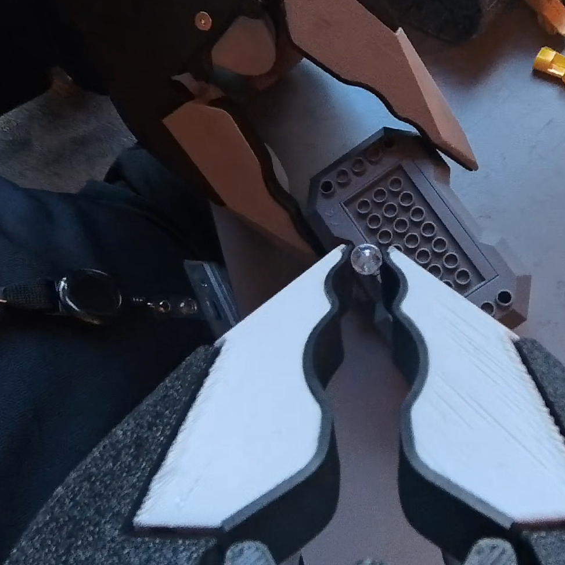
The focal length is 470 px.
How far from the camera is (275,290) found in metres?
0.24

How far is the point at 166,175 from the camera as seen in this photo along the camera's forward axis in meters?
0.37

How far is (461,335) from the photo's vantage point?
0.304 ft

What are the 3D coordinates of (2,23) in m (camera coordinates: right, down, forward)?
(-0.149, -0.143, 0.300)

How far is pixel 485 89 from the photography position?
0.24m

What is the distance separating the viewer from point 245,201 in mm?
208

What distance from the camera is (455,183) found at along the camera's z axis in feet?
0.75

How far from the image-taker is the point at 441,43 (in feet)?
0.84

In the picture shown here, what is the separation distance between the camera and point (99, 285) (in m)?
0.25

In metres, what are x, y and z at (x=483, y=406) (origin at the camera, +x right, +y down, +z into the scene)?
(0.035, 0.022, 0.075)

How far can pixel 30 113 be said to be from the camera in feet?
4.41
